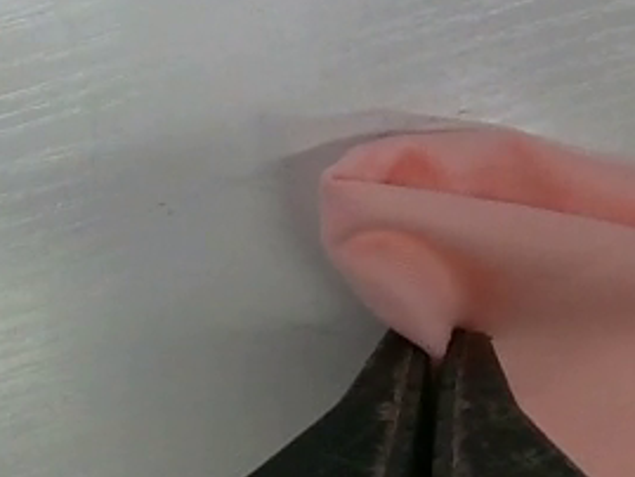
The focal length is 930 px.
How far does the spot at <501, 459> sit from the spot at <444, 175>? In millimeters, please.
~59 millimeters
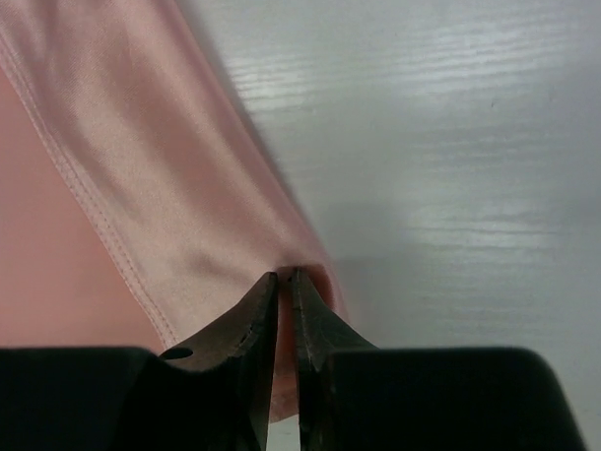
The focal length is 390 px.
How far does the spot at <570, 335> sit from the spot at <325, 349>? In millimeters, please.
~120 millimeters
